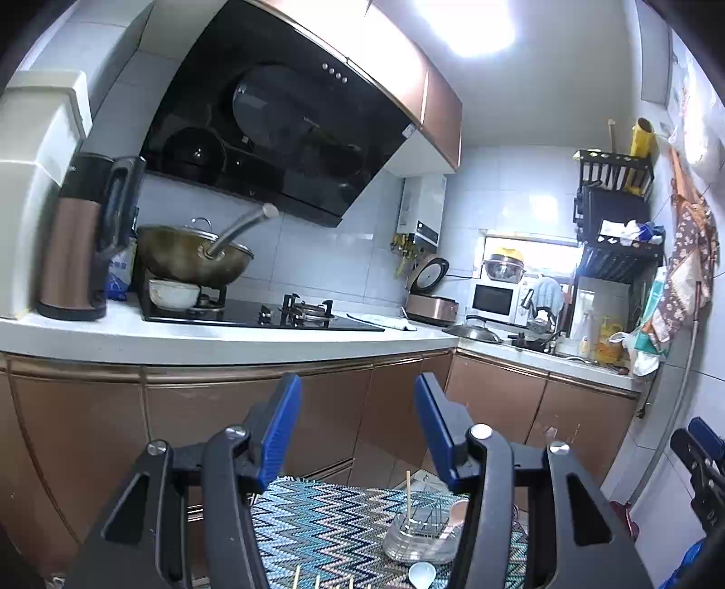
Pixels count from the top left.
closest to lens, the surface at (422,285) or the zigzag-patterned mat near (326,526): zigzag-patterned mat near (326,526)
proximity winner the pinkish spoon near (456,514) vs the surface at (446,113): pinkish spoon near (456,514)
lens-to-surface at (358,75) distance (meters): 0.69
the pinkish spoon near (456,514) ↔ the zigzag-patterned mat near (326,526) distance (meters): 0.25
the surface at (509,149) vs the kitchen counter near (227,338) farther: surface at (509,149)
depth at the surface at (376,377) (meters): 0.77
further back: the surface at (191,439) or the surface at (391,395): surface at (391,395)
